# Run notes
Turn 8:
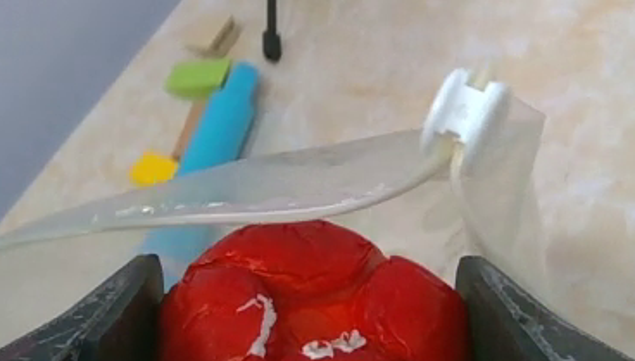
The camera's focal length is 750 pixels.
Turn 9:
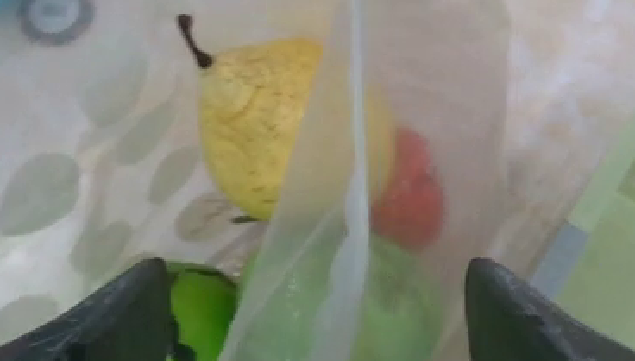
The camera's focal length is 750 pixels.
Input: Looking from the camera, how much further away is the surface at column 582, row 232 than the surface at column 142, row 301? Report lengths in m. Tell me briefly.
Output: Around 0.15 meters deeper.
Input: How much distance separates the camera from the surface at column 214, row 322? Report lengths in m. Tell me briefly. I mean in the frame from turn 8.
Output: 0.12 meters or so.
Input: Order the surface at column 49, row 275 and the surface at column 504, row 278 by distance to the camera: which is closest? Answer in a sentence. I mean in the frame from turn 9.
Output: That would be the surface at column 504, row 278.
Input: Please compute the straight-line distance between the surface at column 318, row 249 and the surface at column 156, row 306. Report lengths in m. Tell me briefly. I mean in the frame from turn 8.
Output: roughly 0.03 meters
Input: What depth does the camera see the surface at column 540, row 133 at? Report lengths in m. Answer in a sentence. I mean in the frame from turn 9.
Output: The surface at column 540, row 133 sits about 0.38 meters away.
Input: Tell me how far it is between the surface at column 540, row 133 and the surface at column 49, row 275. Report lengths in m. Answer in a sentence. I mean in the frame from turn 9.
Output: I get 0.25 meters.
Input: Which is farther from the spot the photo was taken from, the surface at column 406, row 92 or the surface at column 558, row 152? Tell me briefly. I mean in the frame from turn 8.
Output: Probably the surface at column 406, row 92.
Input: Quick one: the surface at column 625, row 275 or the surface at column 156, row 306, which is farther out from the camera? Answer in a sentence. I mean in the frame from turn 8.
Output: The surface at column 625, row 275 is farther.
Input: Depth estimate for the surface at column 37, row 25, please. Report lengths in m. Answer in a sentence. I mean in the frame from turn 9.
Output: The camera is 0.40 meters from the surface at column 37, row 25.
